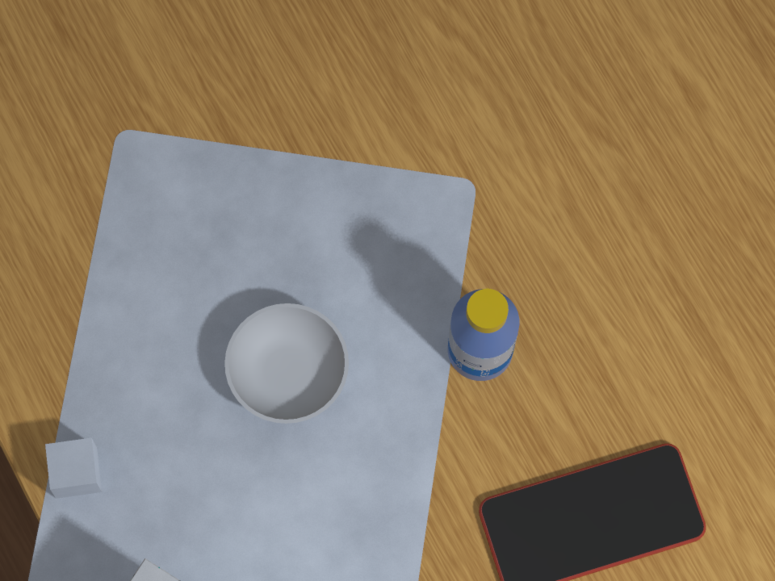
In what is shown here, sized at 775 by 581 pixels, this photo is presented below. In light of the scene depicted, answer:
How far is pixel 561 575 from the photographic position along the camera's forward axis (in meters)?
1.70

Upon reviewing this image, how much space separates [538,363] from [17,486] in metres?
1.05

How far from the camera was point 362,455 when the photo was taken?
173.4cm

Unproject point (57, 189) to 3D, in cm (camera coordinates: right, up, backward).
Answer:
(-25.9, 8.0, -179.3)

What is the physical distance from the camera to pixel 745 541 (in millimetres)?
1718

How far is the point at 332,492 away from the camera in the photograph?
1.73 meters

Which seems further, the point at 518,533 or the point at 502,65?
the point at 502,65

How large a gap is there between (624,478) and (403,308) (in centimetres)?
21.5

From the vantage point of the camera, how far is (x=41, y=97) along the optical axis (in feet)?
5.95

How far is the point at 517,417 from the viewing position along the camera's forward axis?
1.74 meters

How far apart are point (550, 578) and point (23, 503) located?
107.9cm

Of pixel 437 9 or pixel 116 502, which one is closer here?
pixel 116 502

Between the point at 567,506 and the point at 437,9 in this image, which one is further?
the point at 437,9

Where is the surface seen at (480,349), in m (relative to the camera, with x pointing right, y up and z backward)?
(0.068, -0.043, -1.672)

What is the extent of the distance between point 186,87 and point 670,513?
1.667 feet

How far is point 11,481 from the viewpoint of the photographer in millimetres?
2641

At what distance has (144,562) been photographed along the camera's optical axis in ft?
5.35
